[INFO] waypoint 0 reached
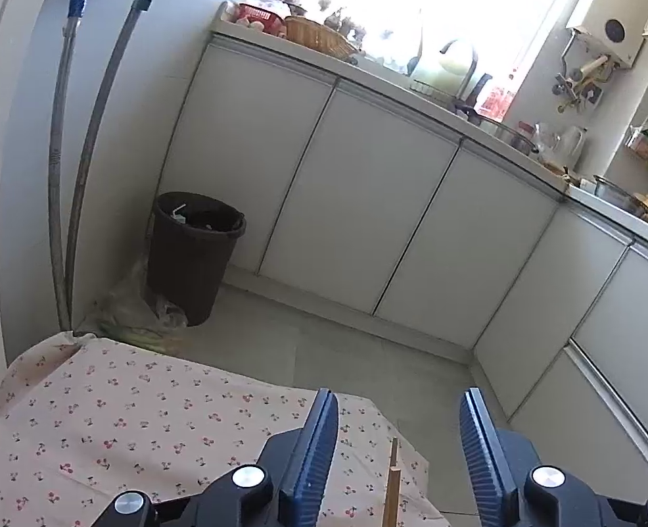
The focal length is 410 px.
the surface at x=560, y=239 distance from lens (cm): 109.0
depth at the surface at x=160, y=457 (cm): 40.5
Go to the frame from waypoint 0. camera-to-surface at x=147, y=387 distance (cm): 49.5
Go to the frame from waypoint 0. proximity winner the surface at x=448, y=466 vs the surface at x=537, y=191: surface at x=448, y=466
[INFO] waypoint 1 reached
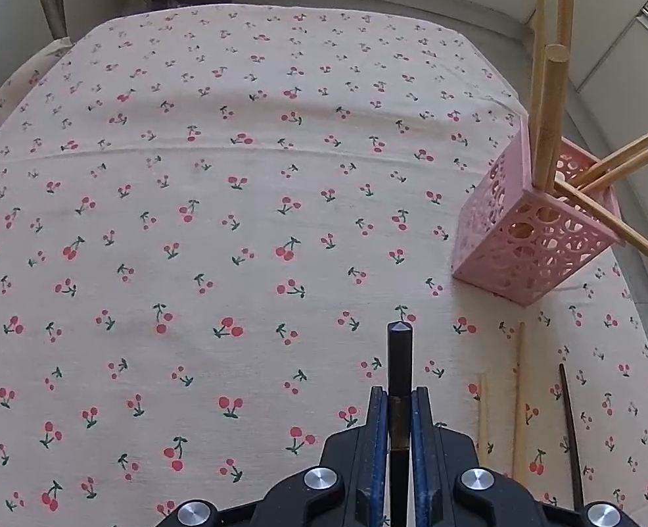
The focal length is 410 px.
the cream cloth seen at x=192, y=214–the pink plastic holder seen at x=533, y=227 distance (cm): 21.5
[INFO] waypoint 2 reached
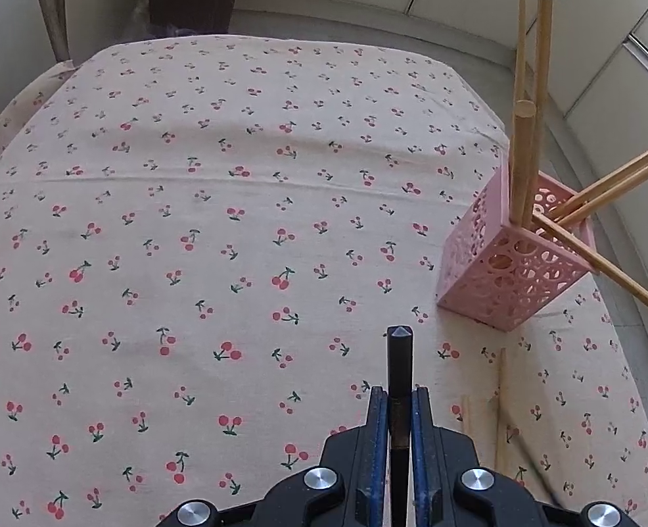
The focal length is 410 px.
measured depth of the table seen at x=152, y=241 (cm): 27.6
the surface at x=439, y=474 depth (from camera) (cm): 7.4
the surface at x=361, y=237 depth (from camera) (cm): 31.3
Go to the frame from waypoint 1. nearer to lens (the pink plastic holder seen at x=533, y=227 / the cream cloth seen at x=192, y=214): pink plastic holder
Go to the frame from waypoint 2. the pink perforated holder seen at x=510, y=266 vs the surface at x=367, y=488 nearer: surface at x=367, y=488
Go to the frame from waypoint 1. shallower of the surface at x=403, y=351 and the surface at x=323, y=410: surface at x=403, y=351
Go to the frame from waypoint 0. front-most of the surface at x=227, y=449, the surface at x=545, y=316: surface at x=227, y=449
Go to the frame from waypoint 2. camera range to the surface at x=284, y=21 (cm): 102.5
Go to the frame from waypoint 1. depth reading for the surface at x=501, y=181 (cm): 23.8
